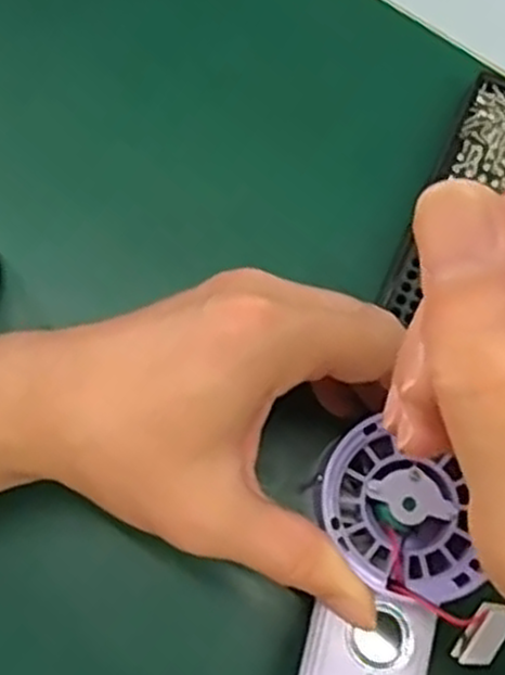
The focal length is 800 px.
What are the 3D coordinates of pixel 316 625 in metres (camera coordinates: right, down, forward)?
(0.022, 0.100, 0.289)

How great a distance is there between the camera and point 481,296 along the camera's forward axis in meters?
0.134

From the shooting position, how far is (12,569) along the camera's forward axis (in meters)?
0.318

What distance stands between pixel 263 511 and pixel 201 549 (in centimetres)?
2.3

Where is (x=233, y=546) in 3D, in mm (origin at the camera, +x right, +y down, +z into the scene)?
(-7, 65, 257)

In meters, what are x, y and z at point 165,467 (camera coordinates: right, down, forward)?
(-0.027, 0.039, 0.248)

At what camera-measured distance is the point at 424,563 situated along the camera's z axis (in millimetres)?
282

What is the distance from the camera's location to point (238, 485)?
0.255m

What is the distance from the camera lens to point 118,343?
0.261 m

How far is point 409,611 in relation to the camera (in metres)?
0.285

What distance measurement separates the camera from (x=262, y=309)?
0.819 feet

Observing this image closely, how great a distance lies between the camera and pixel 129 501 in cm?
25.2

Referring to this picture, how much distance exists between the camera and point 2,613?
0.316 metres
